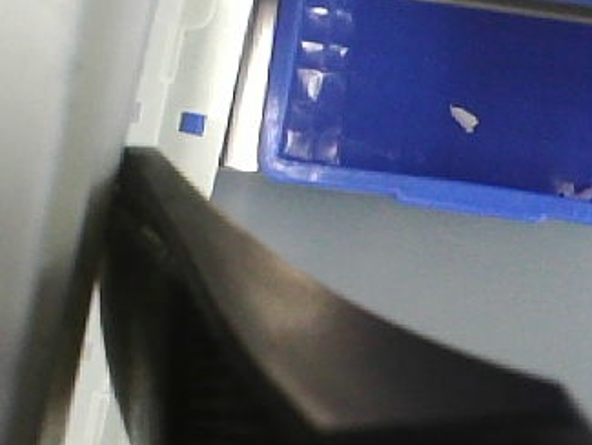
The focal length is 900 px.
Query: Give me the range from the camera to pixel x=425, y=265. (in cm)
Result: 97.6 centimetres
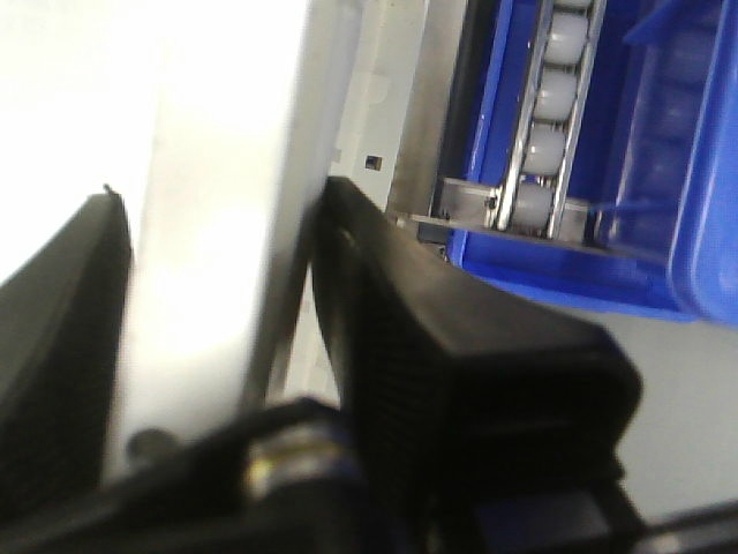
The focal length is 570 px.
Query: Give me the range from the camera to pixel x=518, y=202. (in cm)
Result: 34.8 centimetres
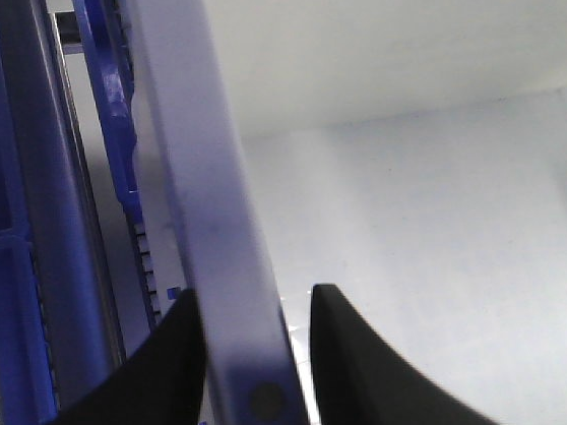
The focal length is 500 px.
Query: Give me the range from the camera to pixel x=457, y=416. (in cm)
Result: 7.2 centimetres
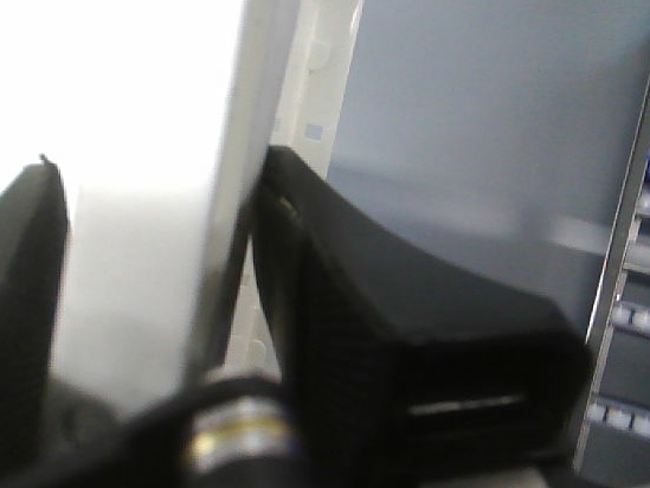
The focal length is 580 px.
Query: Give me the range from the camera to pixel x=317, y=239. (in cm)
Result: 8.5 centimetres
